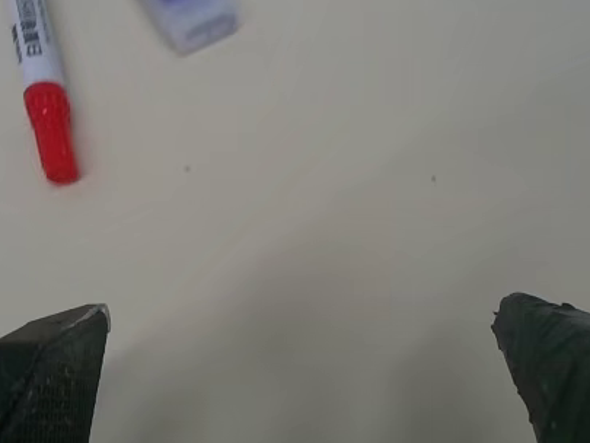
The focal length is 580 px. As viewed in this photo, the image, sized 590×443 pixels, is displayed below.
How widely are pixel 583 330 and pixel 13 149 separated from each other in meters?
0.172

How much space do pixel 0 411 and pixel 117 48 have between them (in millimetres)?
165

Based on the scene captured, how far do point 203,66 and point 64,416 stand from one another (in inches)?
5.64

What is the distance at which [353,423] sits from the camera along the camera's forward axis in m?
0.128

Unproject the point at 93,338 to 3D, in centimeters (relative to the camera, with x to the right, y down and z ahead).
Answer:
(-3.3, 1.9, 9.2)

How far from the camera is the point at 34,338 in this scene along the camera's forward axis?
7.5 centimetres

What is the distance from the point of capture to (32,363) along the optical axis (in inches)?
2.69

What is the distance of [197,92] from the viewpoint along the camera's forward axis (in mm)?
191

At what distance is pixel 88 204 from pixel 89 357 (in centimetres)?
9.3

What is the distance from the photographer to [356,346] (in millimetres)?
140

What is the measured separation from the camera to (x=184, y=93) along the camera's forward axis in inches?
7.53

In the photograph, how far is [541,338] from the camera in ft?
0.286

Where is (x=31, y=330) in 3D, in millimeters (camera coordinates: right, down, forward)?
(-38, 16, 80)

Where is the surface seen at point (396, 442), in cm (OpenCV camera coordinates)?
(2.2, 4.7, 12.2)

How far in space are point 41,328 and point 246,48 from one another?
140 millimetres

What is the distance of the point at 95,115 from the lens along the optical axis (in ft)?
0.621

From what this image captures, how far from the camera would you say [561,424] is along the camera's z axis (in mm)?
82
